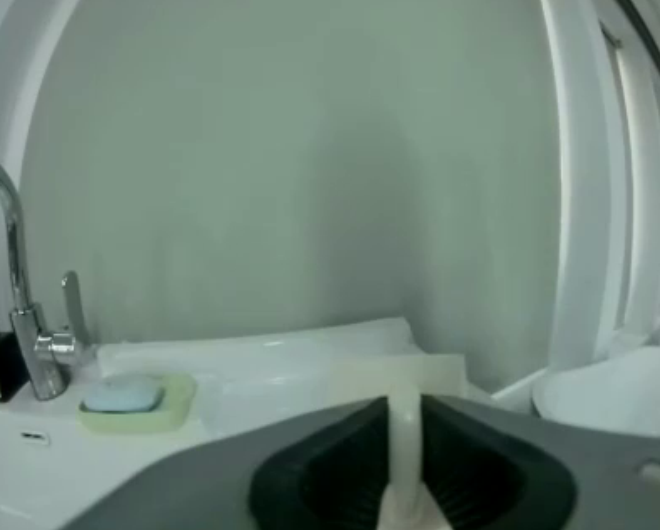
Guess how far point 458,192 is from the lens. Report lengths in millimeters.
546 mm.
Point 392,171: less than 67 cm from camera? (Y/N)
Y.
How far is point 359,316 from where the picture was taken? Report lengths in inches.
19.7 in.
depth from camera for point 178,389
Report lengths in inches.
10.1 in.
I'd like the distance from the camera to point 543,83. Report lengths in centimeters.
62.1 cm.
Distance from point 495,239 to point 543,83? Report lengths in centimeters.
72.6 cm.
